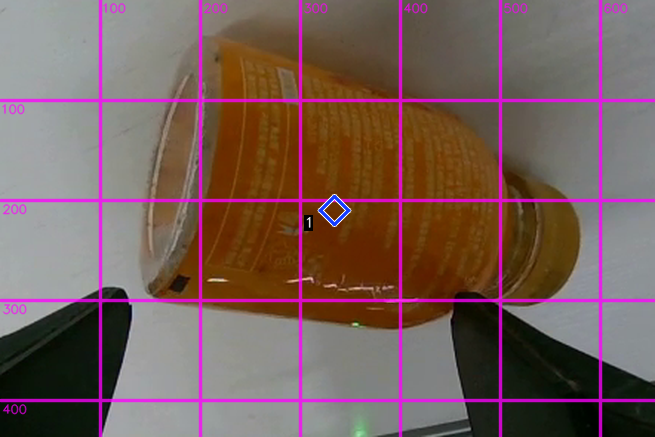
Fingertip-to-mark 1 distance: 1.2 inches.
